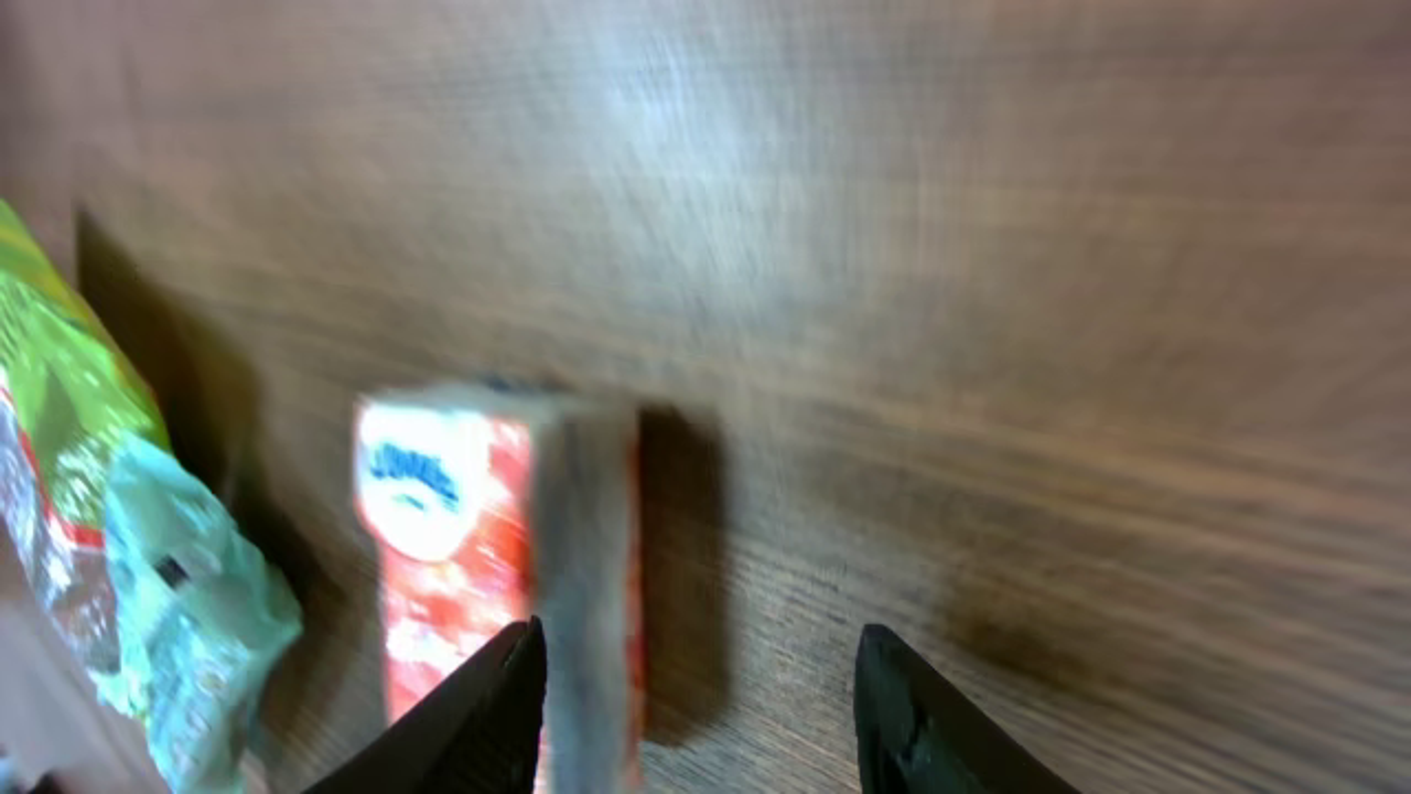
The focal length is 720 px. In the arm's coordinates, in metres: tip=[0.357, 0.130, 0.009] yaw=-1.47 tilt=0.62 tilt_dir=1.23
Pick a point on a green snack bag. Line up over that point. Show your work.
Green snack bag: at (208, 607)
Spot straight below the gripper: (783, 589)
Gap right in the image: about -0.155 m
Gap up in the image: about -0.038 m
Image right, in the arm's axes = (cos(yaw), sin(yaw)) = (cos(-1.47), sin(-1.47)) = (0.101, -0.995)
Image up, in the arm's axes = (-sin(yaw), cos(yaw)) = (0.995, 0.101)
Move = gap right * image right + gap up * image up = -0.155 * (0.101, -0.995) + (-0.038) * (0.995, 0.101) = (-0.053, 0.150) m
New position = tip + move = (0.357, 0.130) + (-0.053, 0.150) = (0.304, 0.280) m
Distance to move = sqrt((-0.053)^2 + 0.150^2) = 0.159 m
Lined up already (within 0.02 m)? 0.159 >= 0.02, so no
